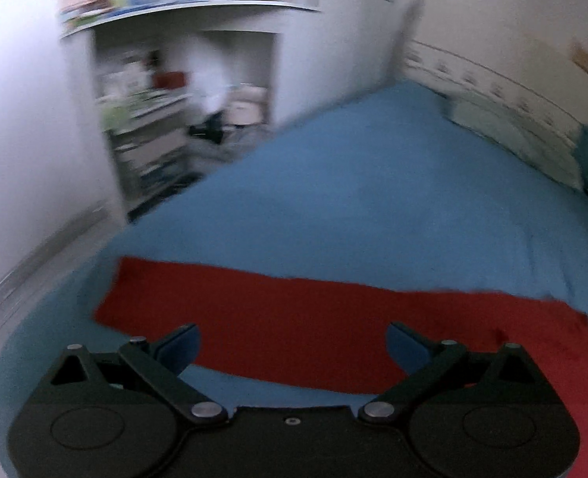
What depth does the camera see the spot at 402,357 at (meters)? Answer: 0.118m
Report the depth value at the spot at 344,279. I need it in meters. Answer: 0.348m
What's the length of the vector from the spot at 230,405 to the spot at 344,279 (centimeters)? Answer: 19.6cm
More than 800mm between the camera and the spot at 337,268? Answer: no
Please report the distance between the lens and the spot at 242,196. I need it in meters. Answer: 0.440m
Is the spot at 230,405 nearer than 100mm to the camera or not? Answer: no
